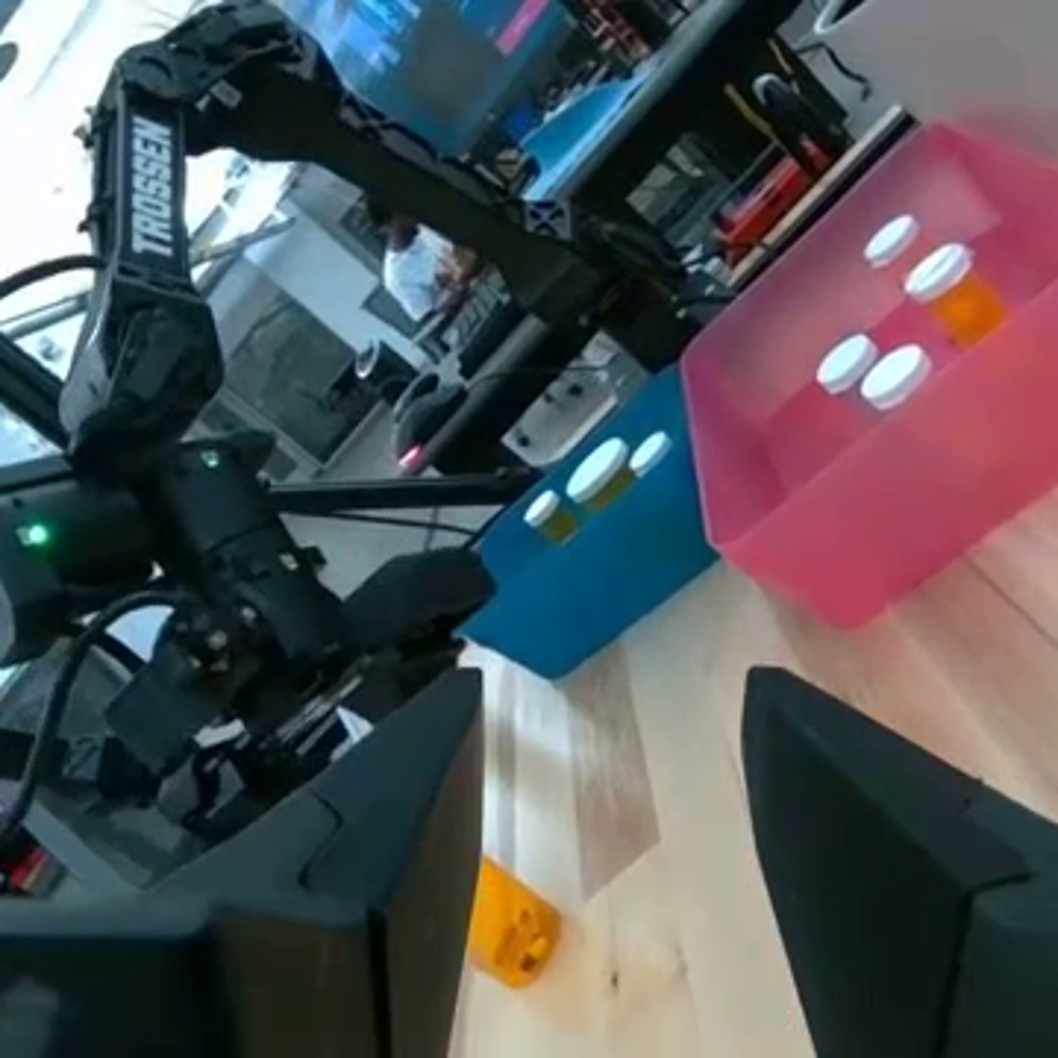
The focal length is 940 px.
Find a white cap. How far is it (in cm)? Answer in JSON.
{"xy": [900, 371], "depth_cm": 37.2}
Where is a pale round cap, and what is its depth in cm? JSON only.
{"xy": [947, 265], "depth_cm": 39.7}
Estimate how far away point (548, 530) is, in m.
0.598
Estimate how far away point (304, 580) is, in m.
0.397
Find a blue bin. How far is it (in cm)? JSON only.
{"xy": [580, 589], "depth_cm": 55.0}
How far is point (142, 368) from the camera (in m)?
0.401
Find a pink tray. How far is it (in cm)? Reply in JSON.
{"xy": [853, 495], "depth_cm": 36.3}
